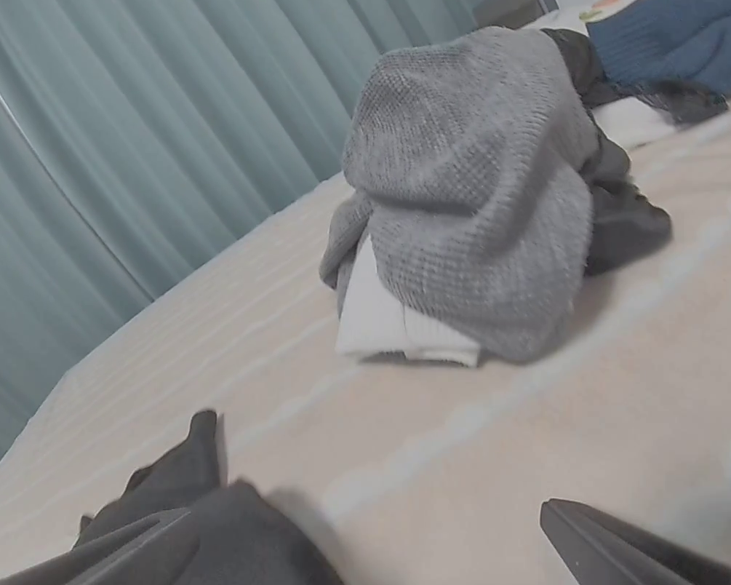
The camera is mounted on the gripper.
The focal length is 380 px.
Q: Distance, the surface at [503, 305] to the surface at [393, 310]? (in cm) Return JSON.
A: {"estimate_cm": 5.8}
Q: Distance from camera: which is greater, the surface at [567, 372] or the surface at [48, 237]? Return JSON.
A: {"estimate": "surface at [48, 237]"}
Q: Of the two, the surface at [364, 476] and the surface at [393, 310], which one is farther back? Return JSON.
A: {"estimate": "surface at [393, 310]"}
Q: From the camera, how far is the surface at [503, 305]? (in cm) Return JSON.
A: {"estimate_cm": 12.3}
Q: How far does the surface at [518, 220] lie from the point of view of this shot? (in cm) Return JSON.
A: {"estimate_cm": 12.2}
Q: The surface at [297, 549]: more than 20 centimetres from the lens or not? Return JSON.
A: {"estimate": false}
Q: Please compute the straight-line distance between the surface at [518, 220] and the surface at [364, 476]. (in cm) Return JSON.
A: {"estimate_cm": 11.1}
